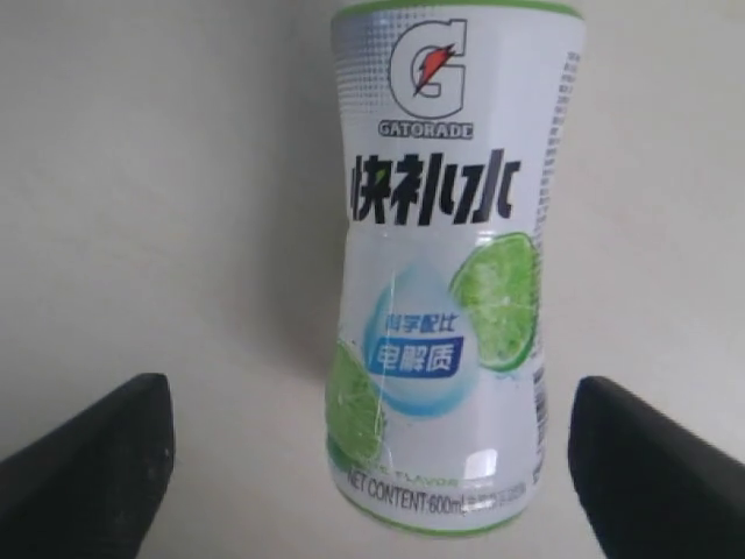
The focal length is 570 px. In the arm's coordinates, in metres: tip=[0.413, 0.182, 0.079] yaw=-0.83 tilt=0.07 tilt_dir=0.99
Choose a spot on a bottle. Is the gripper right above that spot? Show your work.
Bottle: at (448, 268)
Going straight down, the gripper lands at: (369, 334)
Offset right in the picture ≈ 0.020 m
Offset up in the picture ≈ 0.020 m
Picture right, in the arm's axes = (cos(yaw), sin(yaw)) = (cos(-0.83), sin(-0.83)) = (0.675, -0.738)
Picture up, in the arm's axes = (-sin(yaw), cos(yaw)) = (0.738, 0.675)
Move = offset right × picture right + offset up × picture up = 0.020 × (0.675, -0.738) + 0.020 × (0.738, 0.675) = (0.028, -0.001) m
Target = tip + move = (0.413, 0.182) + (0.028, -0.001) = (0.441, 0.181) m
Distance to move = √(0.028² + (-0.001)²) = 0.028 m
Lined up (within 0.02 m)? 0.028 ≥ 0.02, so no
